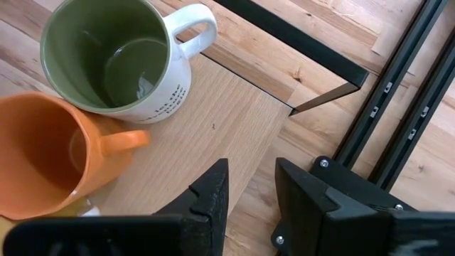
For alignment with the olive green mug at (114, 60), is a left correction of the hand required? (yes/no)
yes
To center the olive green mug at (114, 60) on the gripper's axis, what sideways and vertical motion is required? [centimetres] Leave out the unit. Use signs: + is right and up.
-13.9, 3.7
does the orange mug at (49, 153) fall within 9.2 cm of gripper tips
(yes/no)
no
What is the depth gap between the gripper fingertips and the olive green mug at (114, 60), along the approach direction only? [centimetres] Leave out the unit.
16.3
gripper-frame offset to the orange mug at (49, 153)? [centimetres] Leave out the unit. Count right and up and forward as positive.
-18.6, -4.4, 10.0
